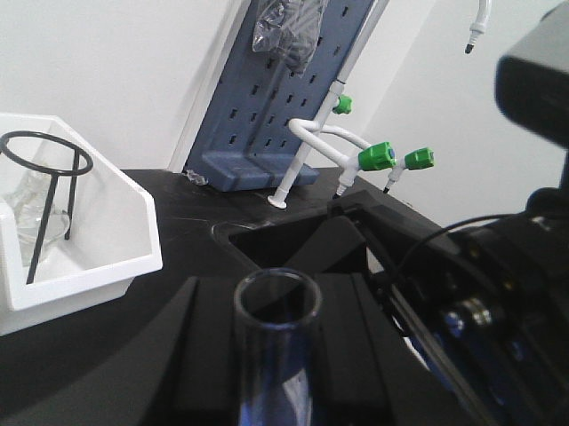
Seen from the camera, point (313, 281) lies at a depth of 10 cm.
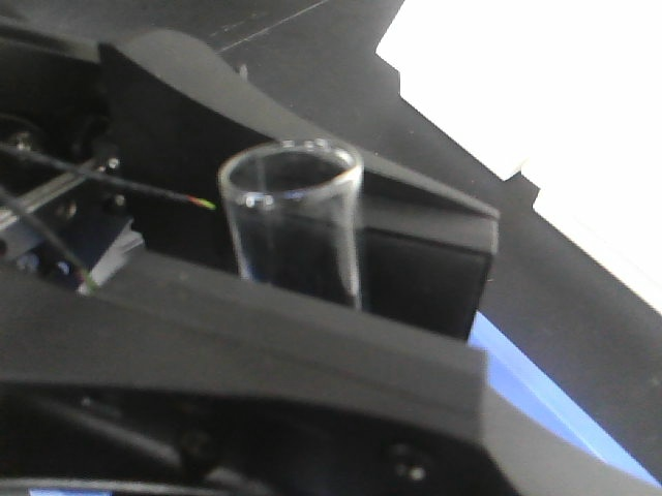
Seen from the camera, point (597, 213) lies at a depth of 34 cm.
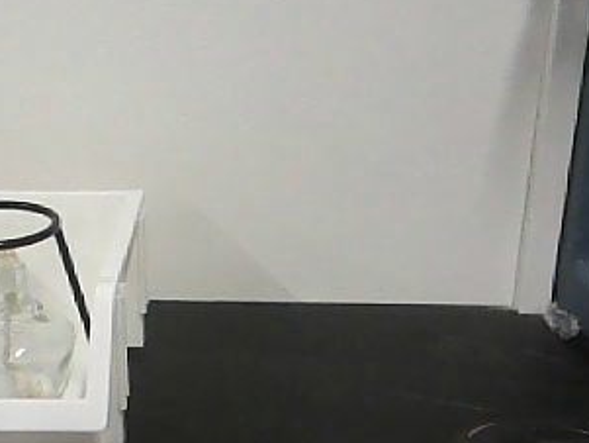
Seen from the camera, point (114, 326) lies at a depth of 52 cm.
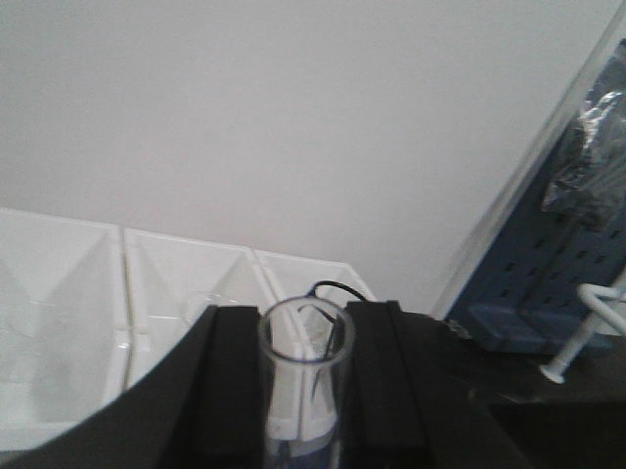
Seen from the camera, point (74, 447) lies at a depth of 6 cm.
